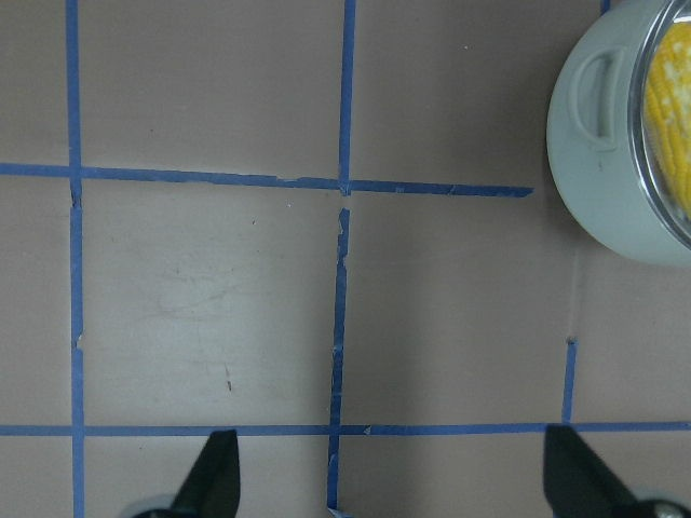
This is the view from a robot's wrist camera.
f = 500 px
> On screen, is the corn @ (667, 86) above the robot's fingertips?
yes
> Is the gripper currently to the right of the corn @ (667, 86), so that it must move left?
no
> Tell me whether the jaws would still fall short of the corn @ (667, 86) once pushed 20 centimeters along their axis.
yes
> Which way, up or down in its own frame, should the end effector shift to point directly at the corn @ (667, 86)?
up
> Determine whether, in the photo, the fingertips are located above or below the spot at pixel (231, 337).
below
